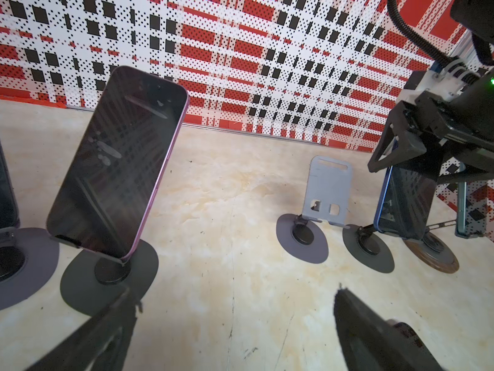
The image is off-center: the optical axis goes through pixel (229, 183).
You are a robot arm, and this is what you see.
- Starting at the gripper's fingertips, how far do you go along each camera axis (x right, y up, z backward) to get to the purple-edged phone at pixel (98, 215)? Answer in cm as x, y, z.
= (-10.9, 2.7, -7.3)
